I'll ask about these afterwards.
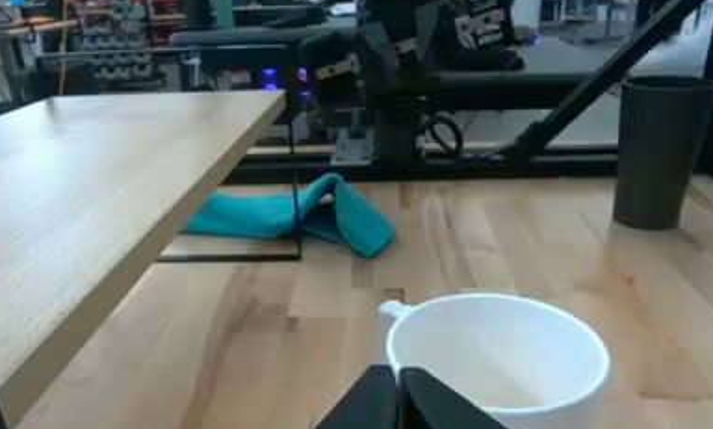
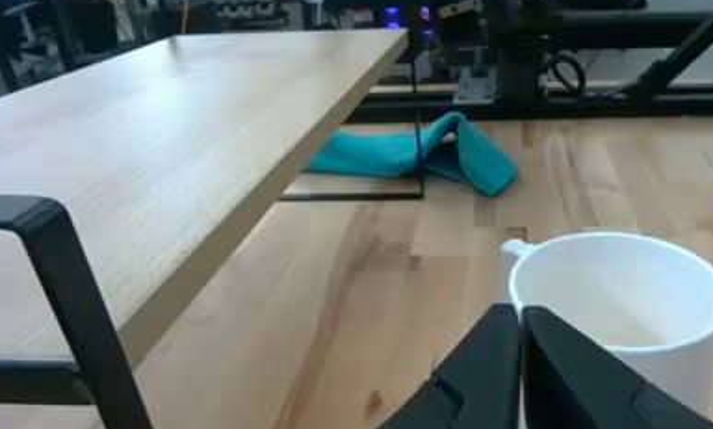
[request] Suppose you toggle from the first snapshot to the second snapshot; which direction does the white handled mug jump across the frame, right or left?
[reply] Right.
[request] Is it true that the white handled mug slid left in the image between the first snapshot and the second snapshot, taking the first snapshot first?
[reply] No.
